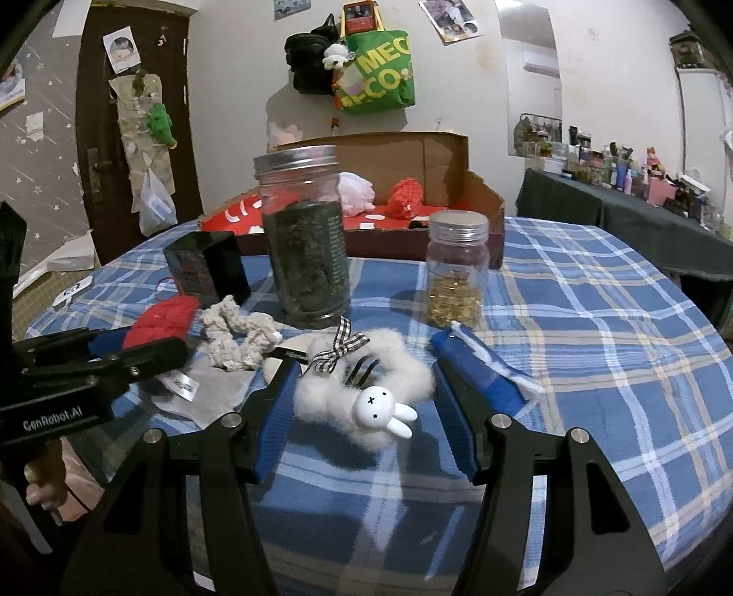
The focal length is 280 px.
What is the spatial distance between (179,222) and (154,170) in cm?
37.3

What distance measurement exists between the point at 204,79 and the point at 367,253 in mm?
1772

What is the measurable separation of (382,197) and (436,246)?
14.23 inches

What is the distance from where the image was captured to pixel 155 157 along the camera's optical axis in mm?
1054

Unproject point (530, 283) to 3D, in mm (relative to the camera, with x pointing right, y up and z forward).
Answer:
(163, 9, 243)

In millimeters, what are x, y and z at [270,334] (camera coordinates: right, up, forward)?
(-64, -29, 186)

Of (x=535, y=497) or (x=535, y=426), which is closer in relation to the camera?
(x=535, y=497)

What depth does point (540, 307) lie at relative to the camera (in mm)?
206

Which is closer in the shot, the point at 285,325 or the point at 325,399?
the point at 325,399

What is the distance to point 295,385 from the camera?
108mm

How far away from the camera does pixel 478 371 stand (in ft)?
0.47

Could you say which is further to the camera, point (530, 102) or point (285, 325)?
point (530, 102)

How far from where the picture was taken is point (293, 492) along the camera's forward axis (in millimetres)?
100

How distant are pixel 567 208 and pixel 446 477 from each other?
96.5 cm

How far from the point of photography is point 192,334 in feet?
0.67

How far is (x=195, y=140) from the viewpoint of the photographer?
1.34 m

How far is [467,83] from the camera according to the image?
38.01 inches
